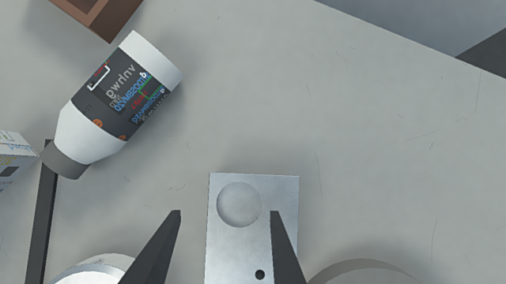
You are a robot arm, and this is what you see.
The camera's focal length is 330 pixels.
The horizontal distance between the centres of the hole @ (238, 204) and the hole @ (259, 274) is 4.7 cm.
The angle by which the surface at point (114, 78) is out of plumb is 88 degrees.
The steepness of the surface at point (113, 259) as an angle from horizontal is 90 degrees.
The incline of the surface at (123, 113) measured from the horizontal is 45 degrees.
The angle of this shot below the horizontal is 85 degrees.
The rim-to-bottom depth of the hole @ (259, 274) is 1.3 cm.
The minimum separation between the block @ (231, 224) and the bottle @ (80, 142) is 6.1 cm.
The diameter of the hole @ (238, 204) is 3.0 cm.
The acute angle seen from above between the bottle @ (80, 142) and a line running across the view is 49 degrees.
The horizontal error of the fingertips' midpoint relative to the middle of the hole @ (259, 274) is 5.1 cm.
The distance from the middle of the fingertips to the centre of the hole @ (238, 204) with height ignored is 0.4 cm.
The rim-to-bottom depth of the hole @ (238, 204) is 0.4 cm.
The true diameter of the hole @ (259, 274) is 0.7 cm.
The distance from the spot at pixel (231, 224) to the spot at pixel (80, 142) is 11.3 cm.
